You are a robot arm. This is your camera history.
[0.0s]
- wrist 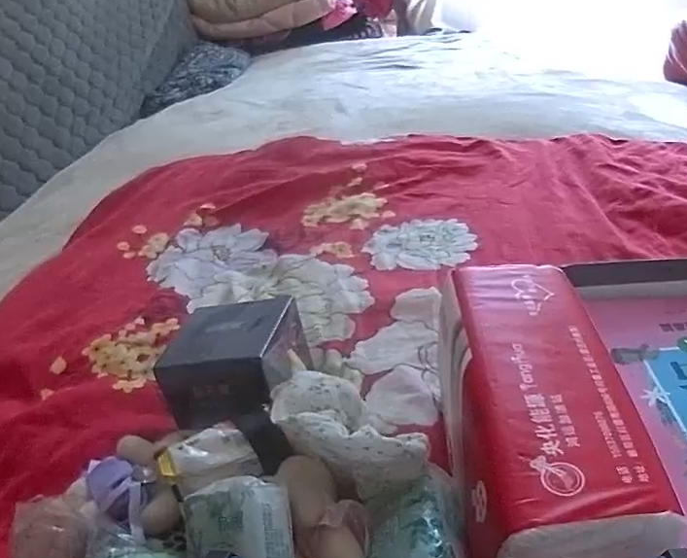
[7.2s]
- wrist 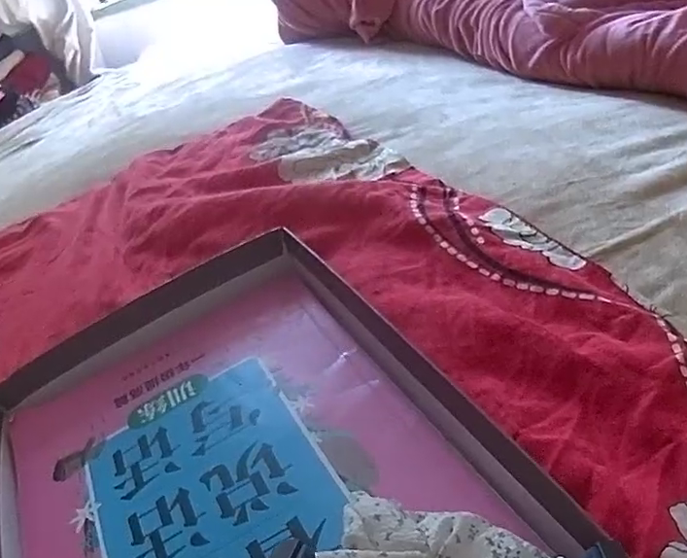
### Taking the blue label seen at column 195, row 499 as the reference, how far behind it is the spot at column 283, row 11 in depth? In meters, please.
Along the optical axis, the spot at column 283, row 11 lies beyond the blue label seen at column 195, row 499 by 0.860 metres.

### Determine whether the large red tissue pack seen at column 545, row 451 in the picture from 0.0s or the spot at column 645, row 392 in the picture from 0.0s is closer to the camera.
In the comparison between the large red tissue pack seen at column 545, row 451 in the picture from 0.0s and the spot at column 645, row 392 in the picture from 0.0s, the closer to the camera is the large red tissue pack seen at column 545, row 451 in the picture from 0.0s.

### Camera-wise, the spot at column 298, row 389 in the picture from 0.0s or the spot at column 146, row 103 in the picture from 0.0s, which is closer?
In the comparison between the spot at column 298, row 389 in the picture from 0.0s and the spot at column 146, row 103 in the picture from 0.0s, the closer to the camera is the spot at column 298, row 389 in the picture from 0.0s.

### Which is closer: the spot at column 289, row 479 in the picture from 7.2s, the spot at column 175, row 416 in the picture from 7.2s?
Of the spot at column 289, row 479 in the picture from 7.2s and the spot at column 175, row 416 in the picture from 7.2s, the one in front from the camera's view is the spot at column 289, row 479 in the picture from 7.2s.

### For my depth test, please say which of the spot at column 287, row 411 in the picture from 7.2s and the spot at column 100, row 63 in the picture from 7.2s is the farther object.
Of the spot at column 287, row 411 in the picture from 7.2s and the spot at column 100, row 63 in the picture from 7.2s, the one farther from the camera is the spot at column 100, row 63 in the picture from 7.2s.

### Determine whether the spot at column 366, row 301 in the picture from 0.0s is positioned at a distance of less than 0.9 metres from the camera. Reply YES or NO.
YES

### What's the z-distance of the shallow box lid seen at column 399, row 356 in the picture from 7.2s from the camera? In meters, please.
The shallow box lid seen at column 399, row 356 in the picture from 7.2s is at a depth of 0.276 metres.

